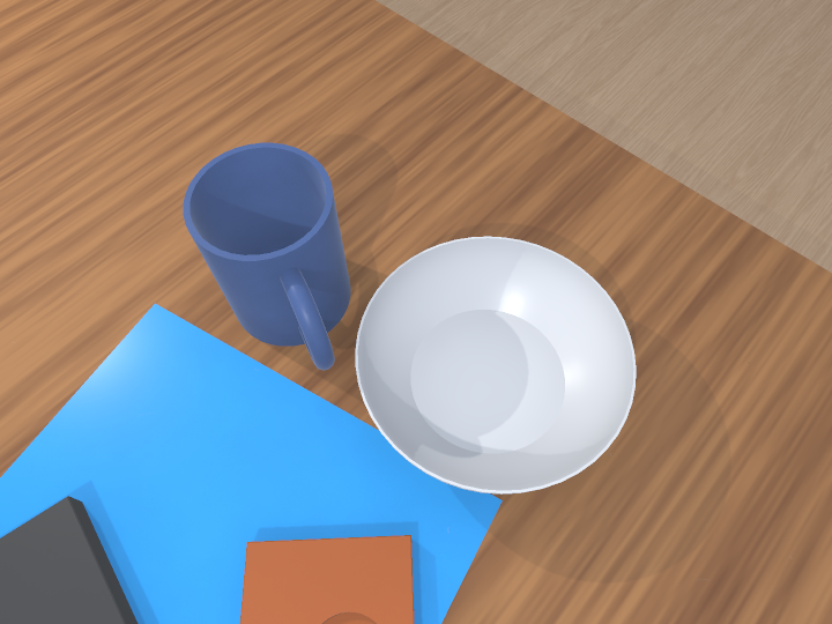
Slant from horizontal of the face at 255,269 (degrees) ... 90°
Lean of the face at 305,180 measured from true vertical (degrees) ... 0°
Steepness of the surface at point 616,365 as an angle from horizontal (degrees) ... 60°
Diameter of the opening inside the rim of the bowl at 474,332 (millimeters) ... 129 mm
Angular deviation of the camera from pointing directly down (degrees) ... 28°
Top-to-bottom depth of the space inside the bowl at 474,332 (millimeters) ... 33 mm
